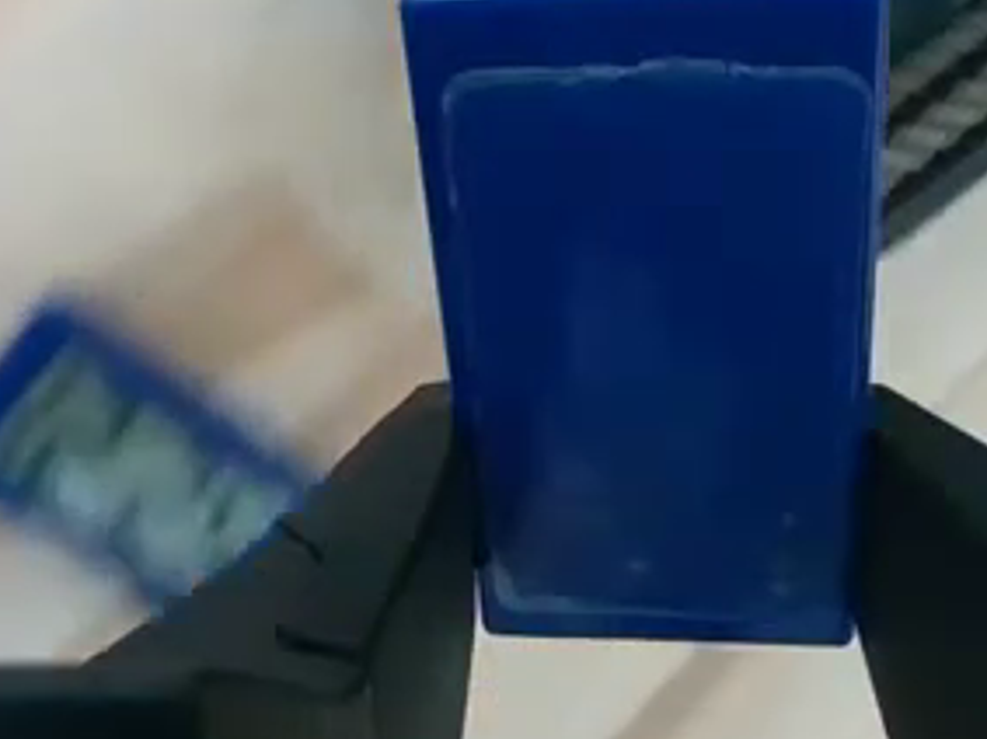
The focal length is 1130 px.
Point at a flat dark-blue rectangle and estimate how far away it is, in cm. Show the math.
Location: (643, 294)
Opposite edges: (437, 289), (870, 289)
Size in pixels = 870 - 437 = 433 px
Physical size ≈ 3.2 cm
Distance = focal length · physical size / size in pixels = 1130 · 3.2 / 433 = 8.4 cm
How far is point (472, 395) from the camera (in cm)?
8.9
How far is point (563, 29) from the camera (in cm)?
7.6
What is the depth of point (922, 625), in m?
0.082
